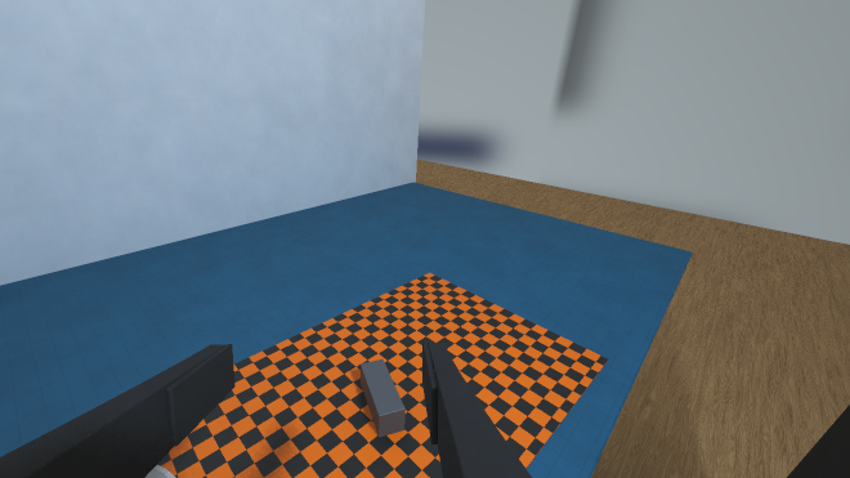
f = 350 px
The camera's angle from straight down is 67 deg.
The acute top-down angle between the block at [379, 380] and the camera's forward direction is 25 deg.
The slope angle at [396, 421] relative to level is 90 deg.
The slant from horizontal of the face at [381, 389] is 0 deg.
